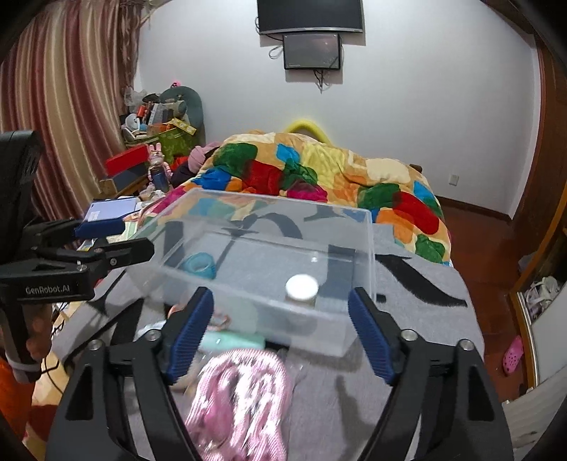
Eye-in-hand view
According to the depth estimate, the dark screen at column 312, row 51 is 108.7cm from the camera.
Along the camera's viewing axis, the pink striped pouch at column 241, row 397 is 13.2cm out.
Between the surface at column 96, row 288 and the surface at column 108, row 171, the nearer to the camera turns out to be the surface at column 96, row 288.
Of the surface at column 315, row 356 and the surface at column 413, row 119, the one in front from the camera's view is the surface at column 315, row 356.
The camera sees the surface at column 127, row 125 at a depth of 142.4cm.
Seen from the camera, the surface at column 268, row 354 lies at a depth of 16.1cm.
